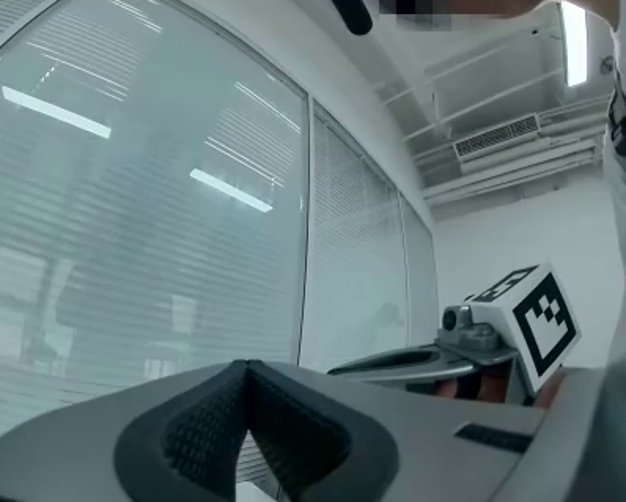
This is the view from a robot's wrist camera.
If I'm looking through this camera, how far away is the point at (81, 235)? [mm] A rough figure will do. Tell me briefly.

Maybe 303 millimeters.

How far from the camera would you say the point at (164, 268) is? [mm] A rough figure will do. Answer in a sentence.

I'd say 434 millimeters.

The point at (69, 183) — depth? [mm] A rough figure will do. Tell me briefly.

Looks like 289 millimeters.

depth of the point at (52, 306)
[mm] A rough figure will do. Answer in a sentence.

I'd say 246 millimeters.

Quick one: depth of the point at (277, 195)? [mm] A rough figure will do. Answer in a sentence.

That's 755 millimeters.

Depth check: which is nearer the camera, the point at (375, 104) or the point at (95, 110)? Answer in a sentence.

The point at (95, 110) sits closer.

